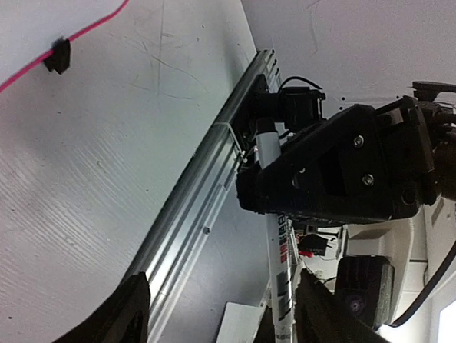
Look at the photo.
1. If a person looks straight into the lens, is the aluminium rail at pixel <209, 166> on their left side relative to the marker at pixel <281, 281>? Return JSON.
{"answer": "no"}
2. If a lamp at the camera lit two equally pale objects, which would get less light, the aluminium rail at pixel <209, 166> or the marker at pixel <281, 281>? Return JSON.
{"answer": "the aluminium rail"}
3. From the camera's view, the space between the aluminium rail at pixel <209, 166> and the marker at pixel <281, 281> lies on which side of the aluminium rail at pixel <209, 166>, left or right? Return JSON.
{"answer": "right"}
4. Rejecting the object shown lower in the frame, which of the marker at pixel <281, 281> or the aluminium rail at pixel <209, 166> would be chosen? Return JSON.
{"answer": "the aluminium rail"}
